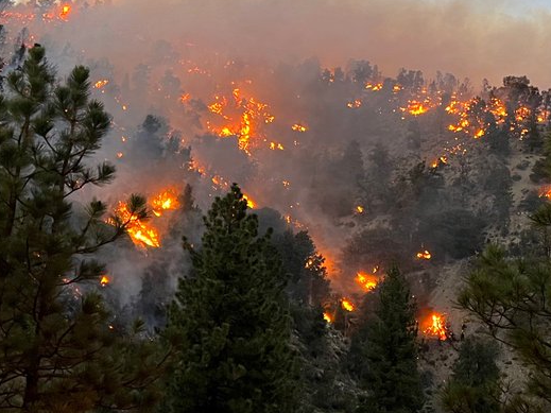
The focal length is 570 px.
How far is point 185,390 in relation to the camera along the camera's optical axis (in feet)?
64.0

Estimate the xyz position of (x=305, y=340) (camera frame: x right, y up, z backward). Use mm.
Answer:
(3191, -11262, -53313)

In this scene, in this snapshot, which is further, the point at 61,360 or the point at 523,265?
the point at 61,360

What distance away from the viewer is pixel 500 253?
7.26 meters

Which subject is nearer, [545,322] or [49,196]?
[545,322]

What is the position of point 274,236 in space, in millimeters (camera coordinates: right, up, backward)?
(586, -3486, -80103)

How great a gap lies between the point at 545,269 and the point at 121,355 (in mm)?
6048

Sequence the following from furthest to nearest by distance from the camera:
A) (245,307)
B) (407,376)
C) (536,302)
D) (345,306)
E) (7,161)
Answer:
1. (345,306)
2. (407,376)
3. (245,307)
4. (7,161)
5. (536,302)

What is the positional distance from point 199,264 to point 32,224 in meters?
13.5

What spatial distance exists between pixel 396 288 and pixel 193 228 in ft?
144

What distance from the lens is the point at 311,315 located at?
182 feet

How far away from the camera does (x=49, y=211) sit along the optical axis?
8553 mm

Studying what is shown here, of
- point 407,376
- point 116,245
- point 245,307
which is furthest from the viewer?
point 116,245

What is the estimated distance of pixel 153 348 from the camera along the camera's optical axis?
31.0 ft

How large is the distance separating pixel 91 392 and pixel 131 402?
728 mm

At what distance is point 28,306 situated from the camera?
869cm

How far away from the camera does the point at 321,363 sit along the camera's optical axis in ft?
166

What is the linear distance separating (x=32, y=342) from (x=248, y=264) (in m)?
12.6

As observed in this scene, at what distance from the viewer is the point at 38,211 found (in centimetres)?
850

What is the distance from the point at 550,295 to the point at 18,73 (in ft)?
27.1

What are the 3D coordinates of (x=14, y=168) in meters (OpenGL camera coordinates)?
(-3.36, 0.61, -8.53)

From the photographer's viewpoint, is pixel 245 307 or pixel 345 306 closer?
pixel 245 307

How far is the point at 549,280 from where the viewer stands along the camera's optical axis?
270 inches
